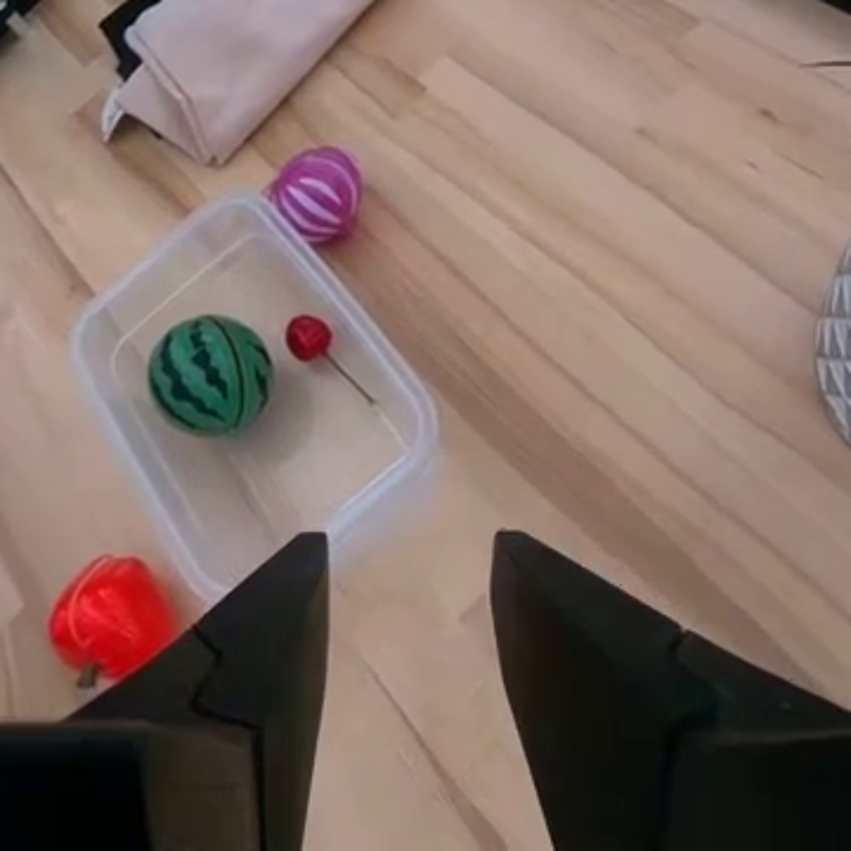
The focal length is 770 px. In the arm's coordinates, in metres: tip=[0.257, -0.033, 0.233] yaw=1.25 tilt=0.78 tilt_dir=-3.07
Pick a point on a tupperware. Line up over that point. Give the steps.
Tupperware: pixel (391, 455)
Spot straight below the gripper: (580, 665)
Error right in the picture ≈ -0.081 m
Error up in the picture ≈ 0.102 m
Picture right, in the arm's axes = (cos(yaw), sin(yaw)) = (cos(1.25), sin(1.25)) = (0.315, 0.949)
Picture up, in the arm's axes = (-sin(yaw), cos(yaw)) = (-0.949, 0.315)
Move = error right · picture right + error up · picture up = -0.081 · (0.315, 0.949) + 0.102 · (-0.949, 0.315) = (-0.122, -0.045) m
Goal = tip + move = (0.257, -0.033) + (-0.122, -0.045) = (0.135, -0.078) m
Length of the move = √((-0.122)² + (-0.045)²) = 0.130 m
Lined up before moving (within 0.02 m)? 0.130 ≥ 0.02, so no
